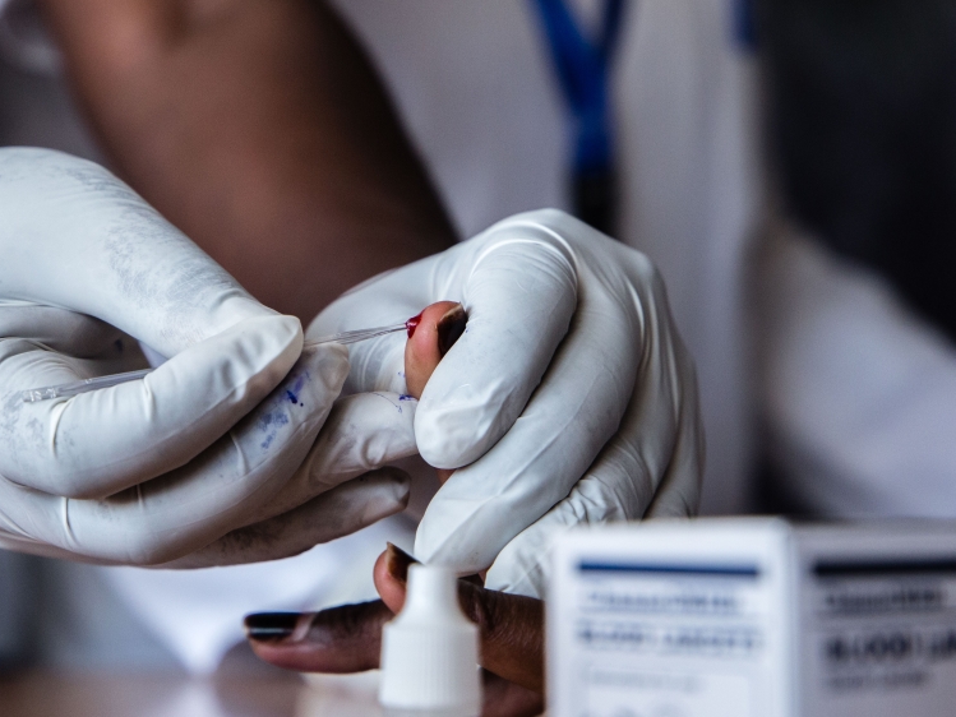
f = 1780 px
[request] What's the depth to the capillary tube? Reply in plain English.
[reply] Roughly 437 mm from the viewpoint.
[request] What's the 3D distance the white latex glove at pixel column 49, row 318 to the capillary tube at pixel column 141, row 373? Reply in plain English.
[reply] Straight line: 37 mm.
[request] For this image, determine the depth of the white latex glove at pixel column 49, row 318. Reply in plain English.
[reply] The camera is 459 mm from the white latex glove at pixel column 49, row 318.
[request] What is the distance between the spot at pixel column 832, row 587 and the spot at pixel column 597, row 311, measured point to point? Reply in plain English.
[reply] Roughly 158 mm in a straight line.
